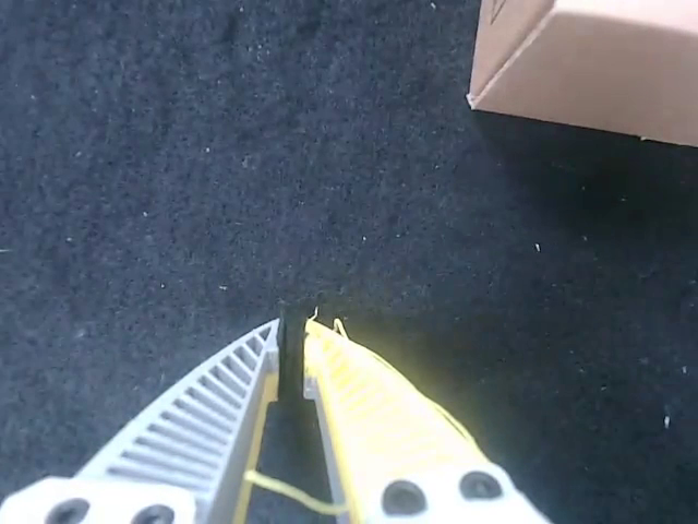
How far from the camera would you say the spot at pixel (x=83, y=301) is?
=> about 139 mm
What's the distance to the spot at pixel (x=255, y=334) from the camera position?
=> about 118 mm
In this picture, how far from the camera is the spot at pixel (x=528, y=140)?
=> about 143 mm
